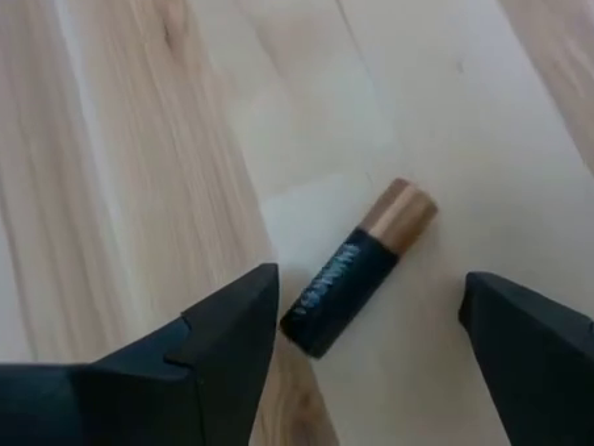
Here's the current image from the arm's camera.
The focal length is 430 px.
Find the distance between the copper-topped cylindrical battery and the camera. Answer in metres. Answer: about 0.100 metres
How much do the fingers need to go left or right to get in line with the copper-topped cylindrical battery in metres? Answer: left: 0.009 metres
